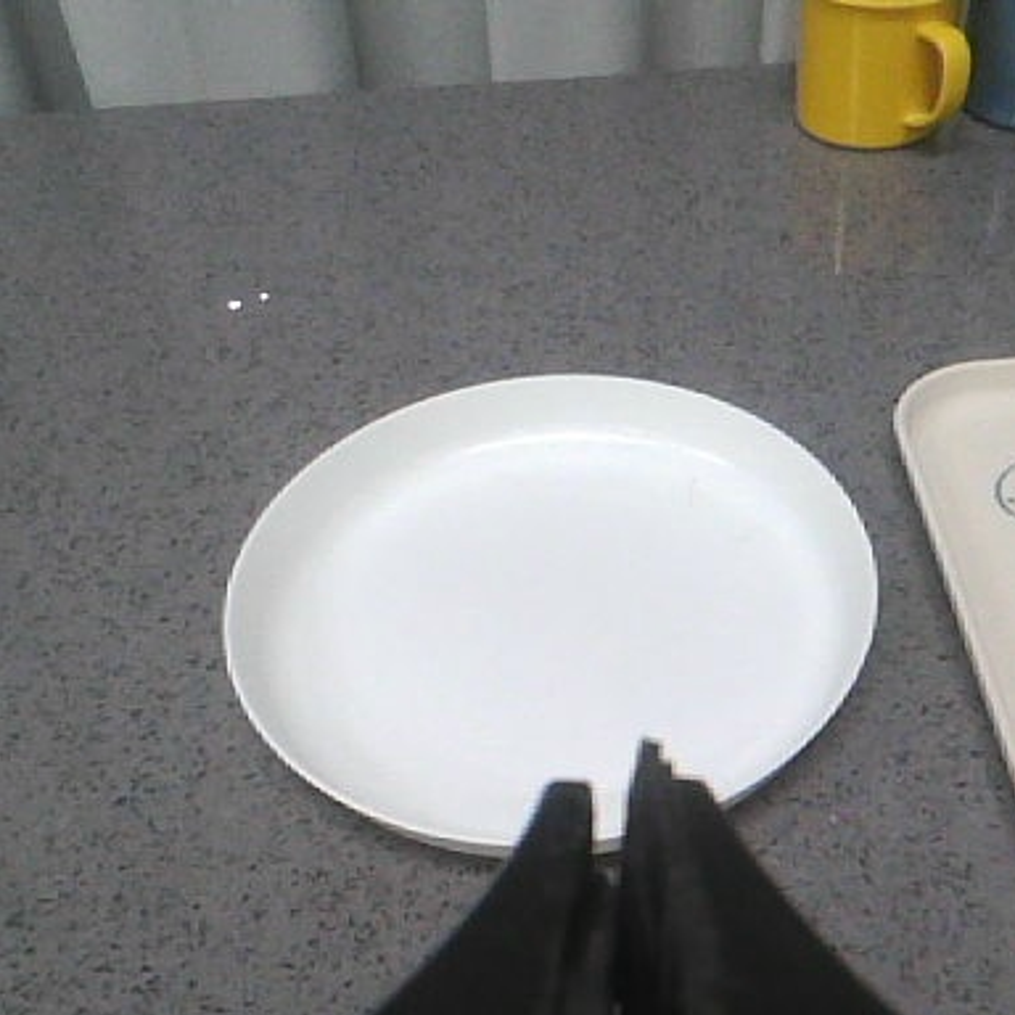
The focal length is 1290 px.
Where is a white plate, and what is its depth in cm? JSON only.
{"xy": [527, 580], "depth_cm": 39.5}
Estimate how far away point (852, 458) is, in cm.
43.1
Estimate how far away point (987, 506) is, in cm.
40.6
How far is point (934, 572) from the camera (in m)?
0.391
